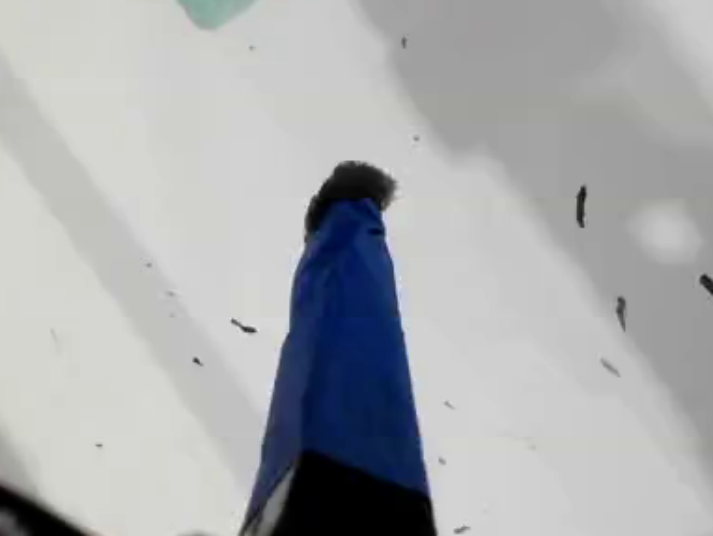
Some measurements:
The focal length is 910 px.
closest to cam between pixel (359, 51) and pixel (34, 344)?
pixel (359, 51)

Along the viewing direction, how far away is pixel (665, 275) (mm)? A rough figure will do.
241

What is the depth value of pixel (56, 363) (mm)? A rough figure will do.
390

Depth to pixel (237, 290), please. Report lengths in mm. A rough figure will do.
318

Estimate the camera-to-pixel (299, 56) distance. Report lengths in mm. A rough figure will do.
270

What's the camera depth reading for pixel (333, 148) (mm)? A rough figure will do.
275

